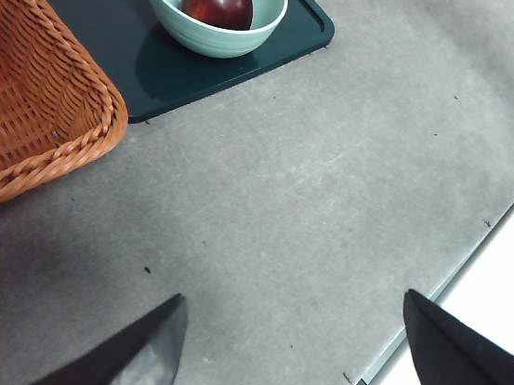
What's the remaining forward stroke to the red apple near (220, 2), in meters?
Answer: 0.275 m
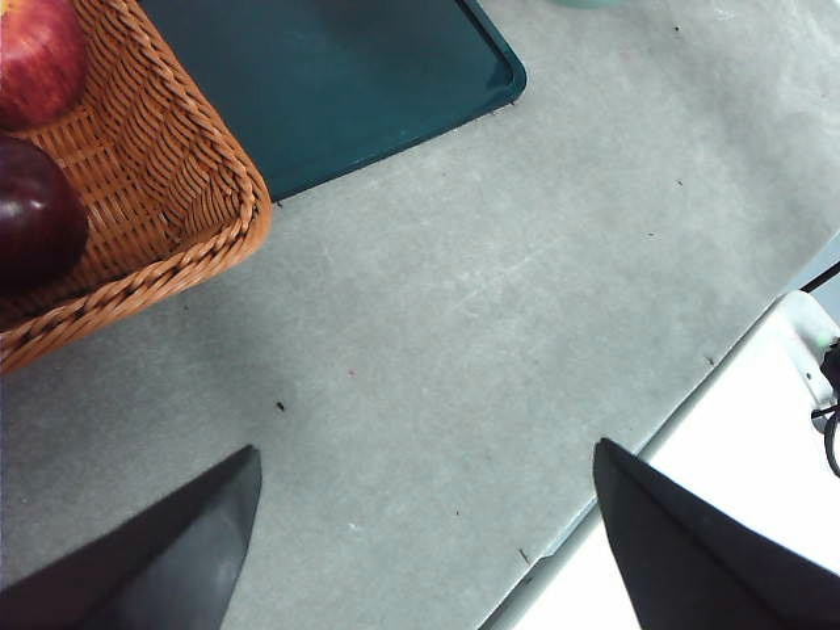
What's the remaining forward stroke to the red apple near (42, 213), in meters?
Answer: 0.135 m
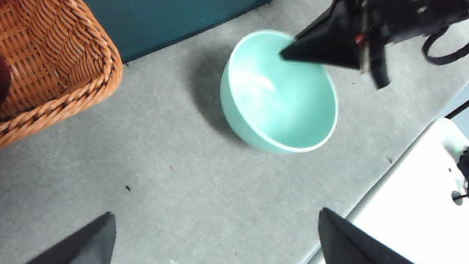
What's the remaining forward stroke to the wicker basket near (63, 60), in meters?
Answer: 0.206 m
